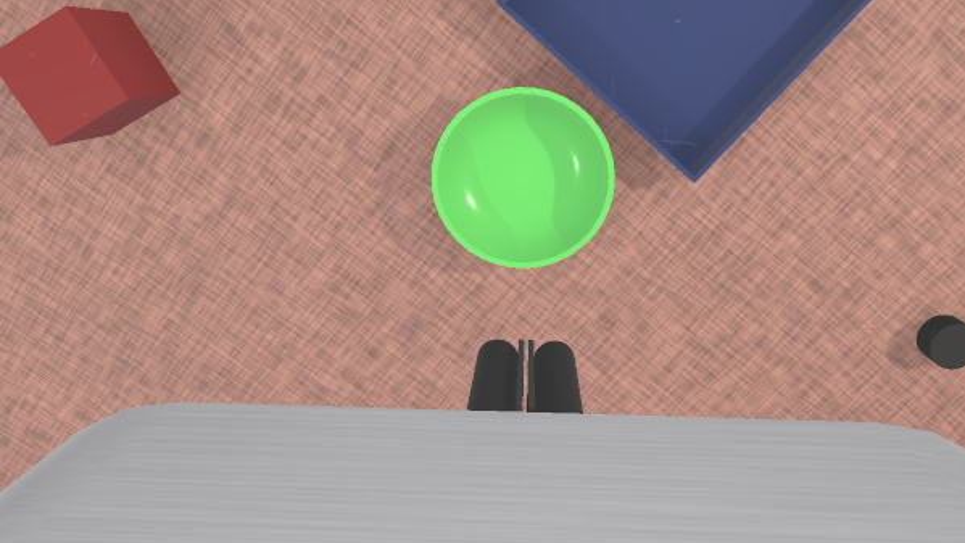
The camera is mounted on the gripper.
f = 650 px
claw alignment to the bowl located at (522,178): 0.3 cm to the left and 2.0 cm up
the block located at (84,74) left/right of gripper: left
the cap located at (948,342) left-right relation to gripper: right
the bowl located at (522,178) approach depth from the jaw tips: 18.8 cm
